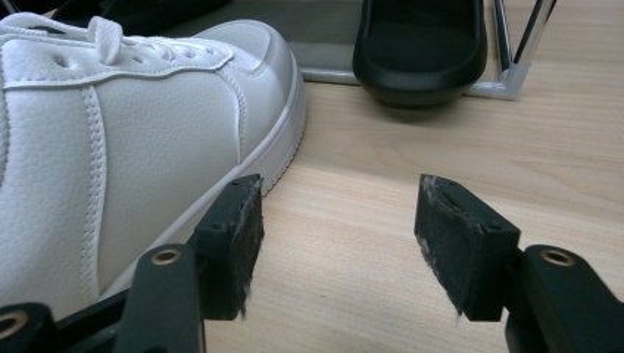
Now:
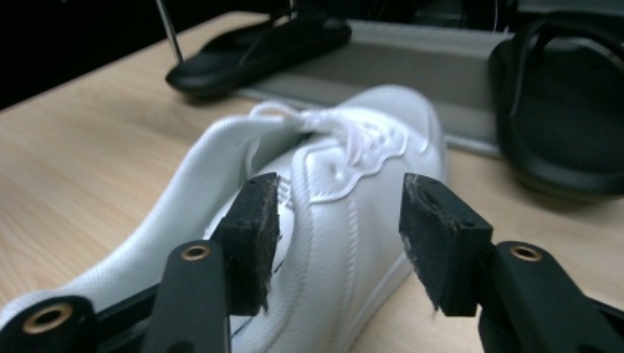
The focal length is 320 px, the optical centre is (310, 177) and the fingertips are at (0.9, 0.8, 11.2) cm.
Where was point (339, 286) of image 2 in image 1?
[76, 189]
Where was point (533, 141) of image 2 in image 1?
[381, 56]
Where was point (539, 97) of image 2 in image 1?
[394, 20]
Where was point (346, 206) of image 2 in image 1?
[83, 98]
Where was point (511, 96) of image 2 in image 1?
[364, 20]
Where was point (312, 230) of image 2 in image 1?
[9, 119]
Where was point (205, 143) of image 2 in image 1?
out of view
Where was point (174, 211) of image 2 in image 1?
out of view
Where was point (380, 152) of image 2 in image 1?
[178, 63]
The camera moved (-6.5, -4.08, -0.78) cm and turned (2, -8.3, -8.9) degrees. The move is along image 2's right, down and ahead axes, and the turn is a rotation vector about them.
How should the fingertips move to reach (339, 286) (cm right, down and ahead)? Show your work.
In image 1: (76, 189)
Lens distortion: small
Corrected for the turn = (76, 189) rotated by (-2, 8.3, 8.9) degrees = (141, 169)
Parallax in x = 141 − 339 = -198 px
Pixels from centre = 141 − 310 = -169 px
Depth = (focal length × move right − pixels from centre × move ahead) ÷ parallax = (320 × (-6.5) − (-169) × (-0.78)) ÷ (-198) = (-2080 − 131.82) ÷ (-198) = -2211.82 ÷ (-198) = 11.2 cm
Right of the camera = (x − centre x) × depth ÷ focal length = (339 − 310) × 11.2 ÷ 320 = 1.0 cm
Down from the camera = (y − centre y) × depth ÷ focal length = (286 − 177) × 11.2 ÷ 320 = 3.8 cm
From the fingertips = (right, down, depth) − fingertips = (1.0, 3.8, 11.2) − (0.9, 0.8, 11.2) = (0.1, 3.0, 0.0) cm
Between the fingers? no
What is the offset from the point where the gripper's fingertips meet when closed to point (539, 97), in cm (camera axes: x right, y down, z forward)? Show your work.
In image 1: (394, 20)
Lens distortion: small
Corrected for the turn = (394, 20) rotated by (-2, 8.3, 8.9) degrees = (468, 44)
Parallax in x = 468 − 539 = -71 px
Pixels from centre = 468 − 310 = 158 px
Depth = (focal length × move right − pixels from centre × move ahead) ÷ parallax = (320 × (-6.5) − 158 × (-0.78)) ÷ (-71) = (-2080 − (-123.24)) ÷ (-71) = -1956.76 ÷ (-71) = 27.6 cm
Right of the camera ≈ 19.9 cm
Down from the camera ≈ -7.0 cm
From the fingertips = (right, down, depth) − fingertips = (19.9, -7.0, 27.6) − (0.9, 0.8, 11.2) = (19.0, -7.8, 16.4) cm
Between the fingers? no
